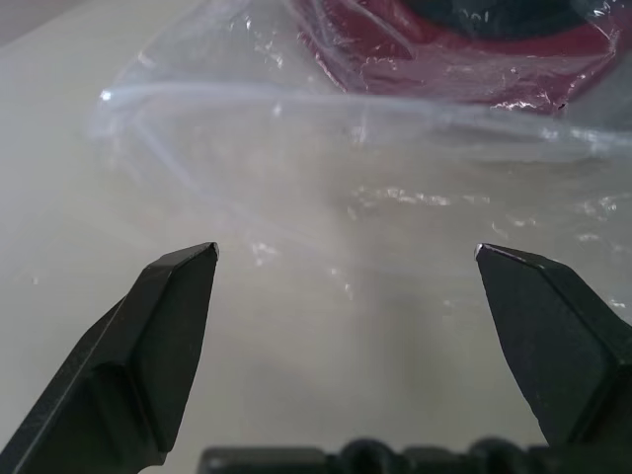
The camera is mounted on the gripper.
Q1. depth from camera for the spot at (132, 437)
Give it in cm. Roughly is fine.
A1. 6 cm

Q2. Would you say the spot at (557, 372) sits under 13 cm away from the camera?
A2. yes

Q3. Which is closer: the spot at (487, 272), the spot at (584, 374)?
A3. the spot at (584, 374)

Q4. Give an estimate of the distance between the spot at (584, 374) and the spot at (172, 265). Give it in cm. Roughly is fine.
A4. 8 cm

